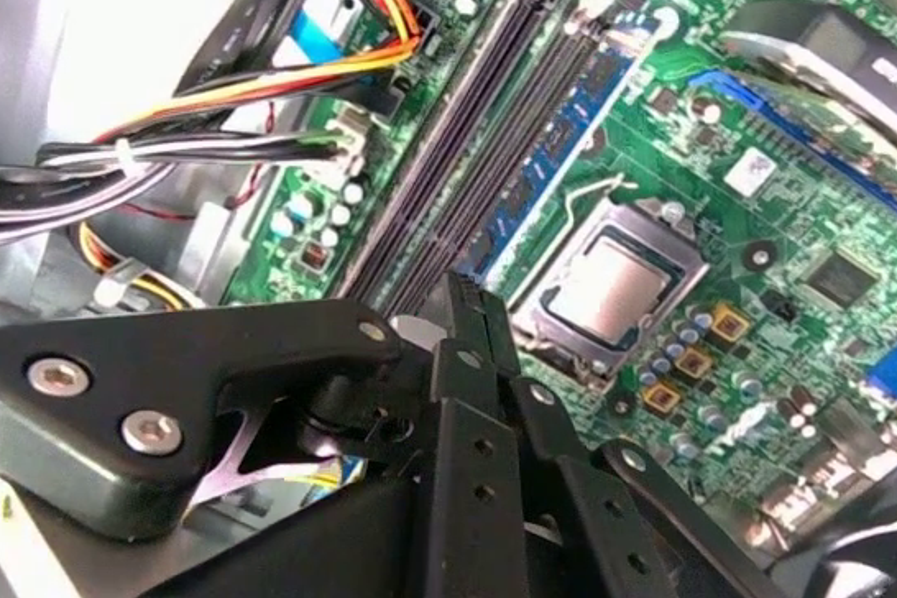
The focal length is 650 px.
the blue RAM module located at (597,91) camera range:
19.6cm
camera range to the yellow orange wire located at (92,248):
21.4cm
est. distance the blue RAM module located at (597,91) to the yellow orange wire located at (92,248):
16.9cm
